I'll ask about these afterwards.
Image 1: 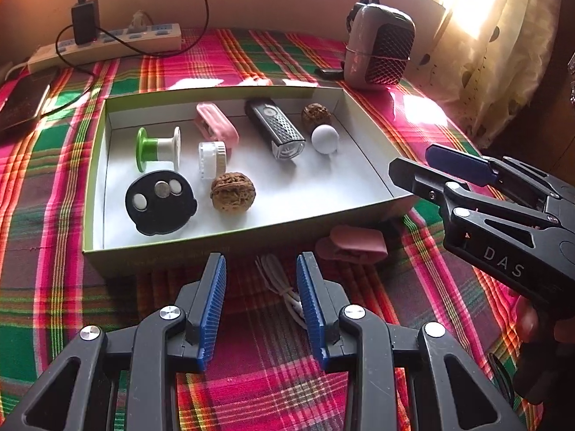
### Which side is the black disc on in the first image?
left

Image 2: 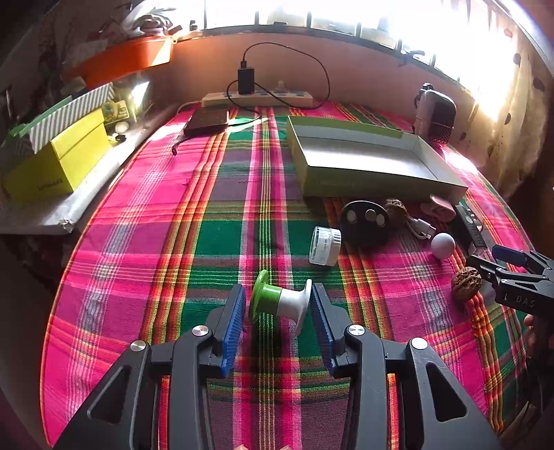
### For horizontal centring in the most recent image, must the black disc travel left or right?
left

